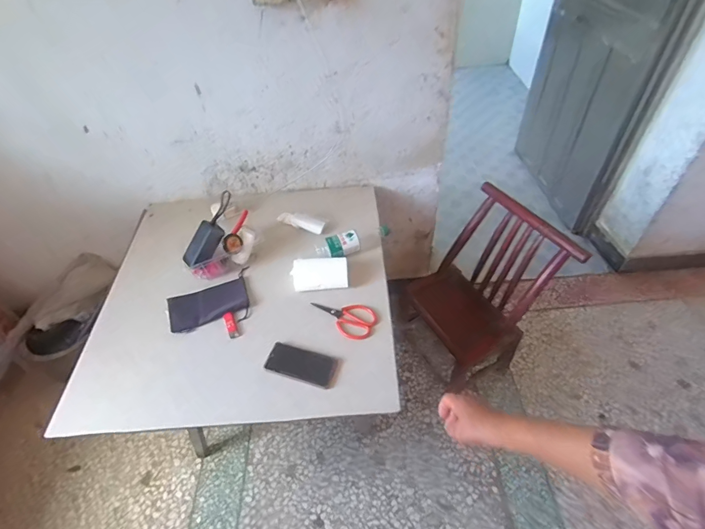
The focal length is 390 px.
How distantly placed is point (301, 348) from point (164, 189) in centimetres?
75.9

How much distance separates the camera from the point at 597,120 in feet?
5.27

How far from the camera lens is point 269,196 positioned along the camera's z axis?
1290 mm

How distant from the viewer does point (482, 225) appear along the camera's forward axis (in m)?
1.95

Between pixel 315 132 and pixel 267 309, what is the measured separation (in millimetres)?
549

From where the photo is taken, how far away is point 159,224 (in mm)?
1248

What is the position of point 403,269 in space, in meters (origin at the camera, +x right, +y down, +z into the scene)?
(0.209, 0.019, 1.620)

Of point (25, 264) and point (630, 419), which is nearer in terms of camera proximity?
point (630, 419)

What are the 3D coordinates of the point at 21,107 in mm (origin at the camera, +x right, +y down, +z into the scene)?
(-925, -437, 1096)

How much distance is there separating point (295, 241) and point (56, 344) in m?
1.07

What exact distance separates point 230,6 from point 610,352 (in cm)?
165.4

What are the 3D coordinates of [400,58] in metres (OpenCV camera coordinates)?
(0.127, -0.546, 1.040)

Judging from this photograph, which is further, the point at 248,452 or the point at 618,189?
the point at 618,189

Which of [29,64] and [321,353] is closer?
[321,353]

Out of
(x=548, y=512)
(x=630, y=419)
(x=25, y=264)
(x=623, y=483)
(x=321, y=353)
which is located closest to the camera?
(x=623, y=483)

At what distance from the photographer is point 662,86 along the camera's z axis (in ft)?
4.23

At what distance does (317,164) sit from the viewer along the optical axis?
126.1 cm

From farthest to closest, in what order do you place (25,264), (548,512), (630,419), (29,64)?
(25,264), (630,419), (548,512), (29,64)

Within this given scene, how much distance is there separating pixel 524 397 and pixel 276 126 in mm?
1229

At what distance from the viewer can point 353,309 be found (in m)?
1.00

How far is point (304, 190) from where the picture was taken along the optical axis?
1.33 meters

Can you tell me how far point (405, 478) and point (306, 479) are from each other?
320mm

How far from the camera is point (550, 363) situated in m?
1.46
